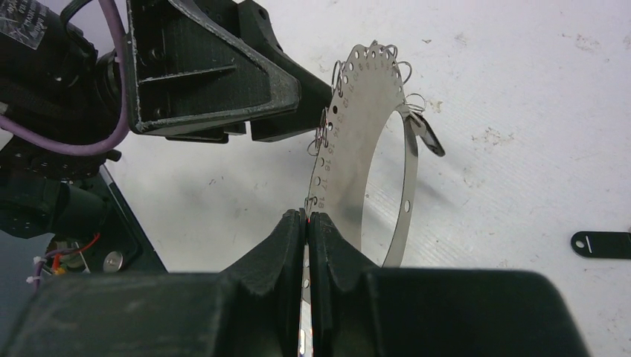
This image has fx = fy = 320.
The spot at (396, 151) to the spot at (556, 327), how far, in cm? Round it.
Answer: About 33 cm apart.
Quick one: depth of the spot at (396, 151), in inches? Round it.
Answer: I'd estimate 14 in.
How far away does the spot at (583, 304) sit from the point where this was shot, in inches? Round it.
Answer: About 10 in from the camera.
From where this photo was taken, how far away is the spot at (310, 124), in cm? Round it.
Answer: It's roughly 20 cm from the lens.
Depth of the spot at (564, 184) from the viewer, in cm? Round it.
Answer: Its depth is about 29 cm.
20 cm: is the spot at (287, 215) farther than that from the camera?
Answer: No.
